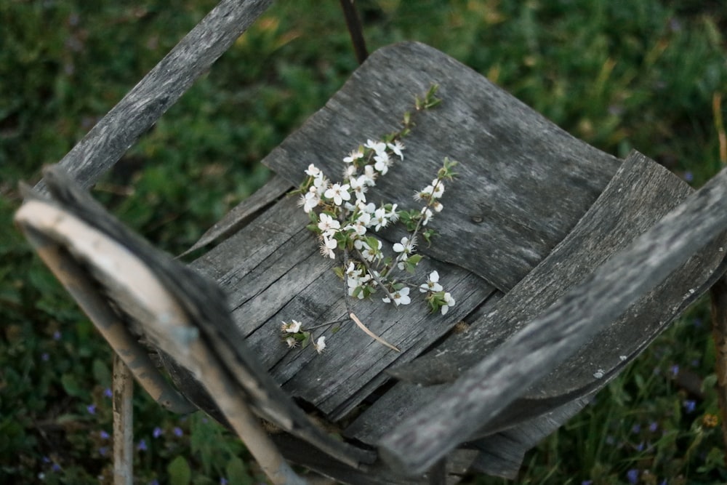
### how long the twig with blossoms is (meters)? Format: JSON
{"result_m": 0.29}

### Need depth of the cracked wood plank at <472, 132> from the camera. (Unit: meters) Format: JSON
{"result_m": 1.25}

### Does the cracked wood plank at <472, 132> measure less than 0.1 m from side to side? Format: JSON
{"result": false}

